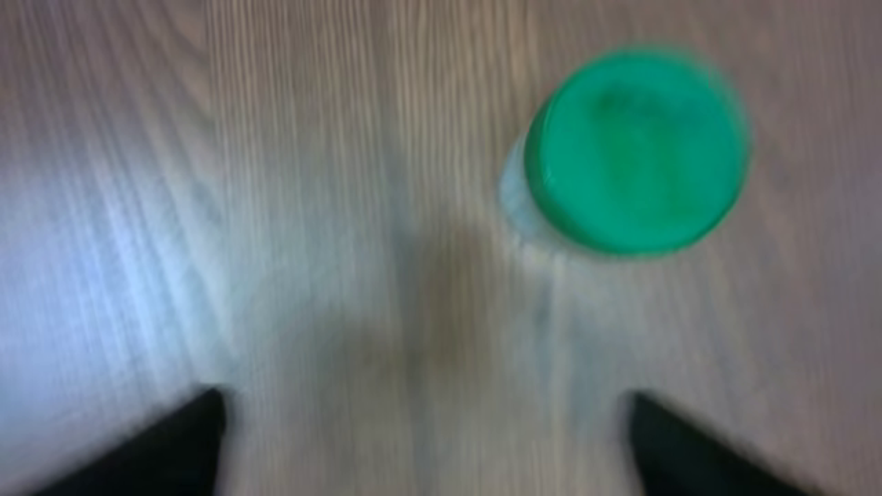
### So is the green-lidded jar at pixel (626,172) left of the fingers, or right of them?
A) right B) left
A

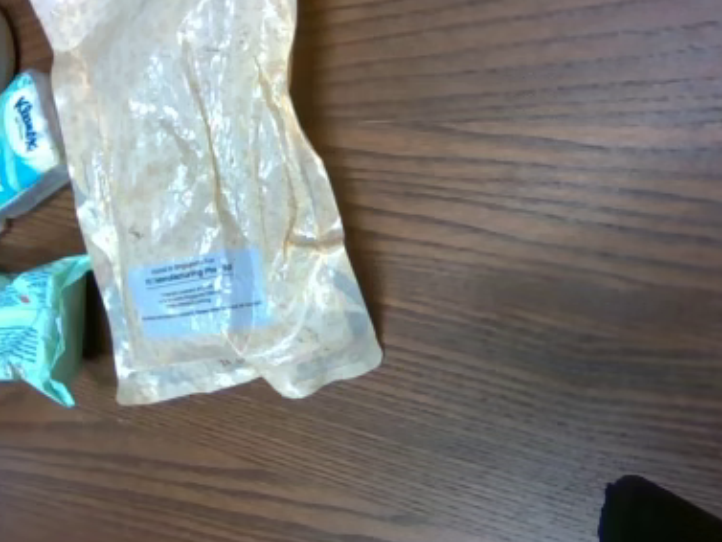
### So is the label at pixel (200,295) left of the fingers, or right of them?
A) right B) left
B

